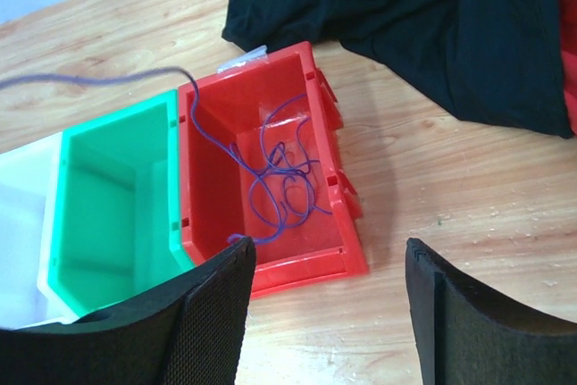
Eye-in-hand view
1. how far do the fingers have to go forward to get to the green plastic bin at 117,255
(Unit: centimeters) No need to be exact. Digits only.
11
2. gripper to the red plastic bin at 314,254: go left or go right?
left
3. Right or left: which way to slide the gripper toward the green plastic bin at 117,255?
left
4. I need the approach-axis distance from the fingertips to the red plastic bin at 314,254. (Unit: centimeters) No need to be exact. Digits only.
7
